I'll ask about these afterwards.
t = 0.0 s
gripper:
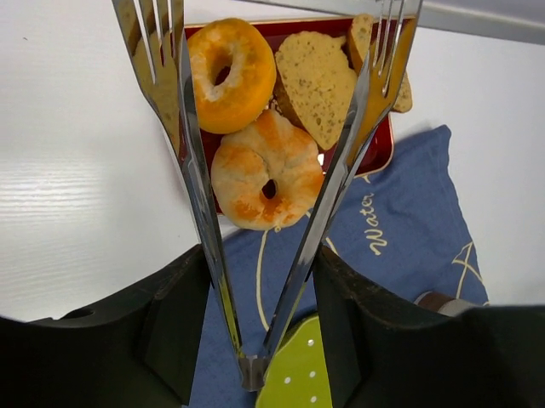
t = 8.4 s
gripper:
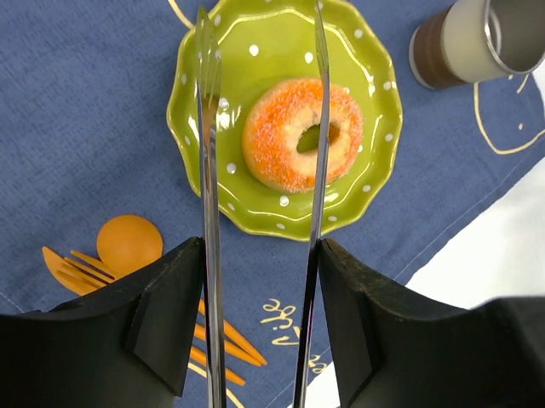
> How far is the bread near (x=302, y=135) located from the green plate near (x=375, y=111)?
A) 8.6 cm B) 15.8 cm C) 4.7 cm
A
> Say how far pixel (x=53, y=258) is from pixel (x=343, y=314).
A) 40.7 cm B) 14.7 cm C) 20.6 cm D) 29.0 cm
C
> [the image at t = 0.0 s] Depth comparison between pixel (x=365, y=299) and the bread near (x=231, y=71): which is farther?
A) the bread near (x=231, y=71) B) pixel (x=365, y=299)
A
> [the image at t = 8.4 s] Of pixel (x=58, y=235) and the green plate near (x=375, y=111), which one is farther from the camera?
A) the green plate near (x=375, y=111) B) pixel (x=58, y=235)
A
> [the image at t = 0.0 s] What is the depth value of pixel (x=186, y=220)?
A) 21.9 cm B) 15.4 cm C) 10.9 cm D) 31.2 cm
D
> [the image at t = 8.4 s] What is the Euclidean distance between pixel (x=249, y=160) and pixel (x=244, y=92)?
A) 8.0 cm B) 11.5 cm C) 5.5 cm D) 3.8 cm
C
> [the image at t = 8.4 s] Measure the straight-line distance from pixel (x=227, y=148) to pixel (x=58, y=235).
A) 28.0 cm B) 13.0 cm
B
